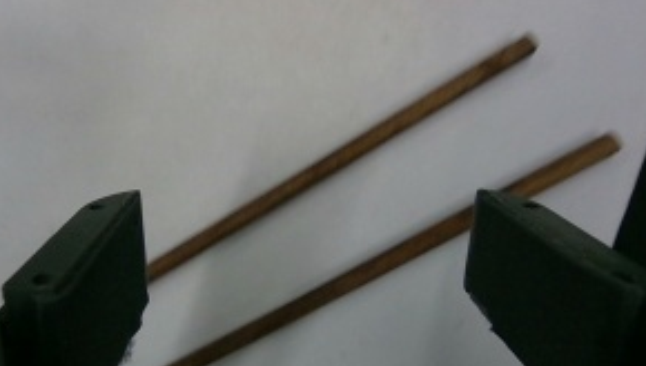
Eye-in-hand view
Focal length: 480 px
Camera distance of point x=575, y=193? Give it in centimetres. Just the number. 15.6
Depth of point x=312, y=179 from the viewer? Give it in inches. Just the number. 5.8
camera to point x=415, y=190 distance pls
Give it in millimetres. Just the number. 151
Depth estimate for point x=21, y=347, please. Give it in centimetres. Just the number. 6.1
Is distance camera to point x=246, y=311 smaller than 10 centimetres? No
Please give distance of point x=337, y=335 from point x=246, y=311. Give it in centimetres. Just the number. 2.8
